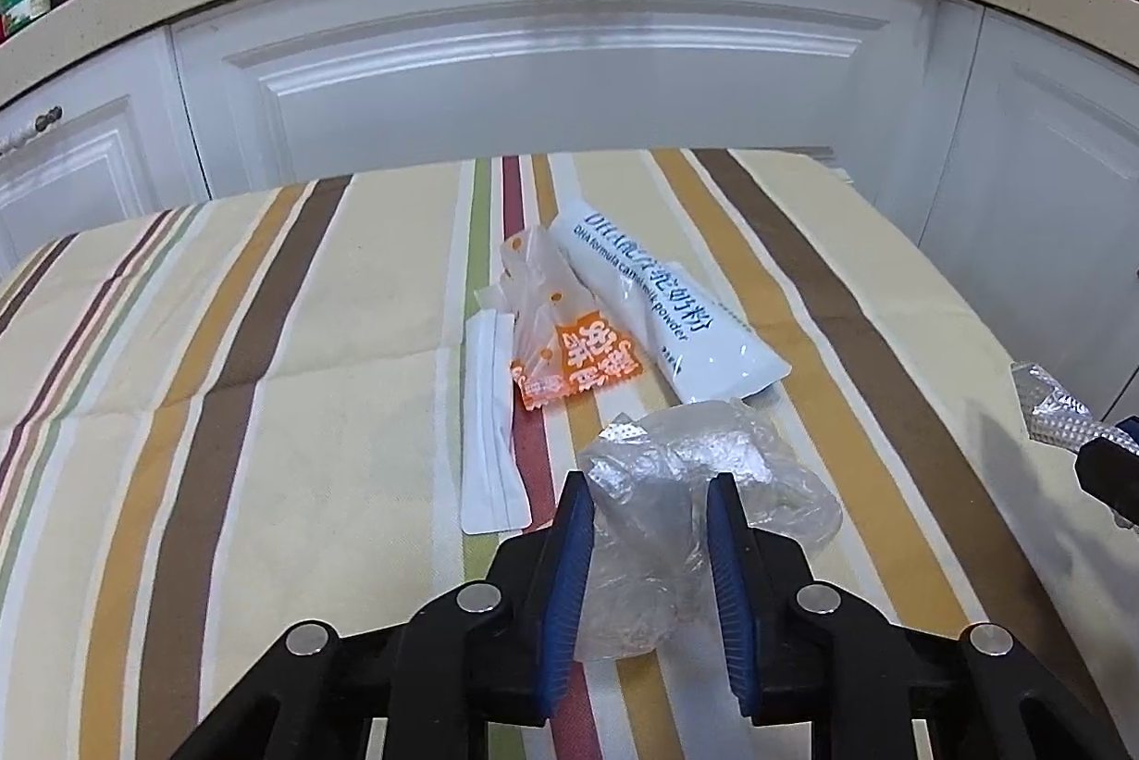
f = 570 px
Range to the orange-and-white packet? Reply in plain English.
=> The range from the camera to the orange-and-white packet is 21.6 cm.
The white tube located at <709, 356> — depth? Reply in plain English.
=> The z-distance from the camera to the white tube located at <709, 356> is 21.4 cm.
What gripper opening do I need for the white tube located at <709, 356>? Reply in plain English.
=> The real width of the white tube located at <709, 356> is roughly 3.3 cm.
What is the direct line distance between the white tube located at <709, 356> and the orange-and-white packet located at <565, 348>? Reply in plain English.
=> Straight-line distance, the white tube located at <709, 356> to the orange-and-white packet located at <565, 348>: 5.4 cm.
